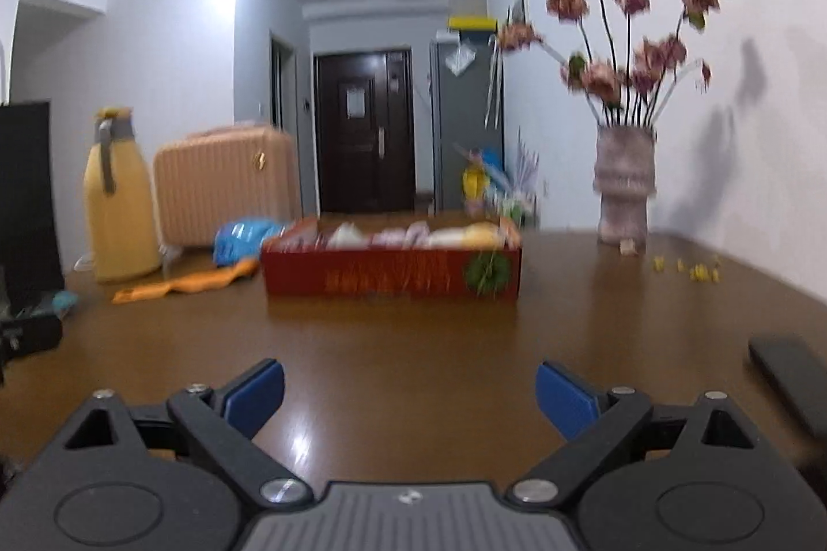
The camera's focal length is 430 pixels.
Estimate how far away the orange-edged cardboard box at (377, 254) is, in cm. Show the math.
True span ≈ 32.0 cm
Edges: (261, 252), (521, 257)
Apparent span = √((521 - 261)² + (257 - 252)²) = 260 px
Depth = focal length · true span / apparent span = 430 · 32.0 / 260 = 52.9 cm
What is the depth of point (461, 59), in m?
3.074
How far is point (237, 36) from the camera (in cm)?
268.7
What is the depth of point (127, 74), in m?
2.655
